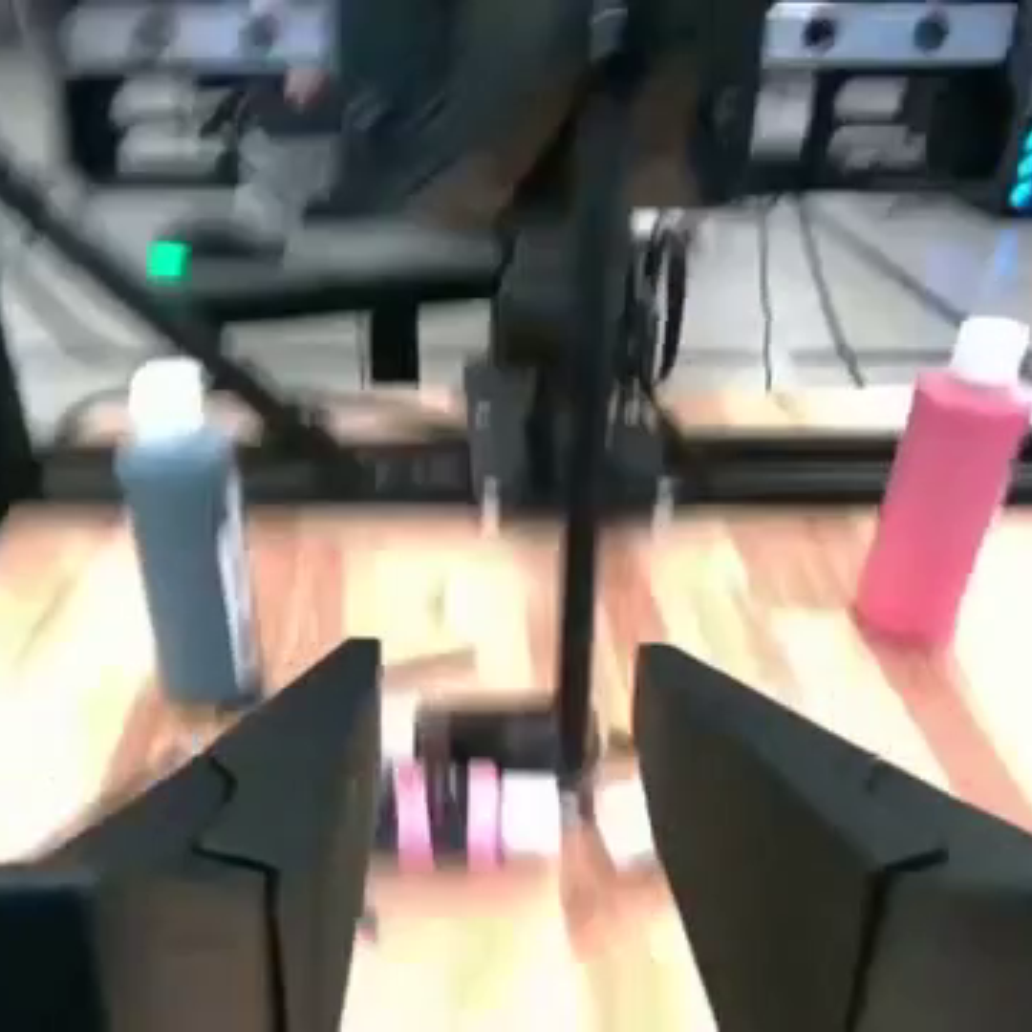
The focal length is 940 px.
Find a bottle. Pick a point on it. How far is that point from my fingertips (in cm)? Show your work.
Where the fingertips would meet: pixel (511, 678), depth ≈ 10.9 cm
Bottle: pixel (973, 405), depth ≈ 42.1 cm
Forward = object depth − fingertip depth = 42.1 − 10.9 = 31.2 cm
Right of the fingertips ≈ 24.0 cm
Down from the fingertips ≈ -7.0 cm
Total distance = √(forward² + right² + down²) = √(31.2² + 24.0² + (-7.0)²) = 40.0 cm
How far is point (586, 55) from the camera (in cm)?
11.4
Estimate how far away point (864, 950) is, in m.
0.062
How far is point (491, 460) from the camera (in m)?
0.596
